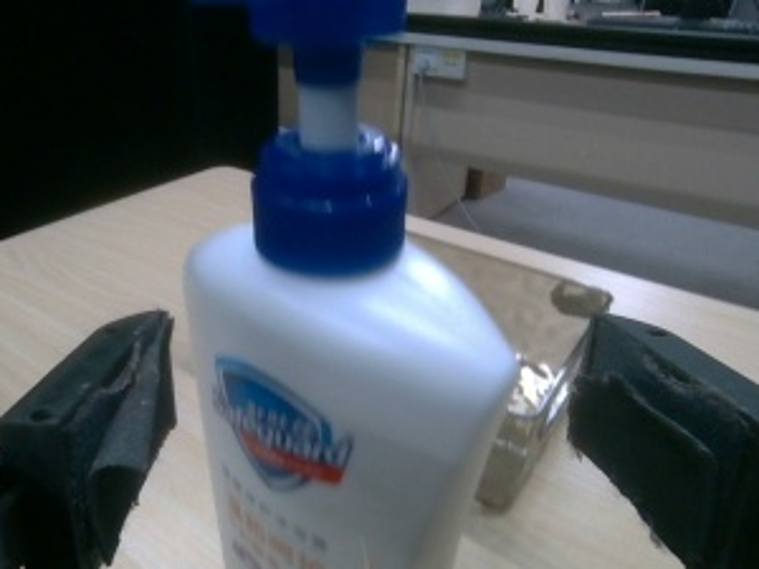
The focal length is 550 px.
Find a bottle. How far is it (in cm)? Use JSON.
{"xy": [355, 360], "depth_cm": 12.0}
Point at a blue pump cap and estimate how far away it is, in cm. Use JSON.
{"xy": [330, 195], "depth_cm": 11.4}
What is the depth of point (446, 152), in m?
1.79
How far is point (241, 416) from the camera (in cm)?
14.8
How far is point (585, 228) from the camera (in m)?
2.12
